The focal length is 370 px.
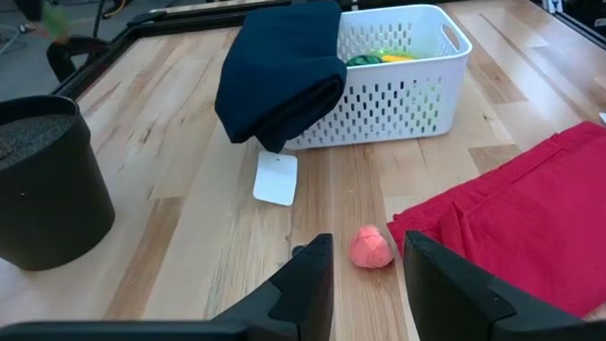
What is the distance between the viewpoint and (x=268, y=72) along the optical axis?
31.2cm

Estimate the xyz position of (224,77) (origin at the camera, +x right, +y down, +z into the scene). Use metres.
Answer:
(-0.069, -0.083, 0.341)

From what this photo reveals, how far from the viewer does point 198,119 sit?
46.0 cm

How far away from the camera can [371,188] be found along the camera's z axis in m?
0.322

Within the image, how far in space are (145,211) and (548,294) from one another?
32.2 centimetres

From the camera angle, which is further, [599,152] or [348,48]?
[348,48]

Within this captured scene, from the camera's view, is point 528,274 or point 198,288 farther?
point 198,288

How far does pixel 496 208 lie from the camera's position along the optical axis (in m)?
0.266

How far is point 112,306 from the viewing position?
26.8 cm

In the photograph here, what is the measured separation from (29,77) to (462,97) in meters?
3.665

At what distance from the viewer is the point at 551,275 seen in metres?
0.220

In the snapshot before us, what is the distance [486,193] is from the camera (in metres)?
0.284

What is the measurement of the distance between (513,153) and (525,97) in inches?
4.29

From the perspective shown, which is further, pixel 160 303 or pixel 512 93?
pixel 512 93

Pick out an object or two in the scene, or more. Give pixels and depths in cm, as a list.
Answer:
- small white tag [273,180]: 32.6 cm
- folded red cloth [545,219]: 25.3 cm

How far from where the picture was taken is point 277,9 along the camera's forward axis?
41.8 cm

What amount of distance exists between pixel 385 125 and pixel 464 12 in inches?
16.27

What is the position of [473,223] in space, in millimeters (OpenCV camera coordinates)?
(125, 39, 259)
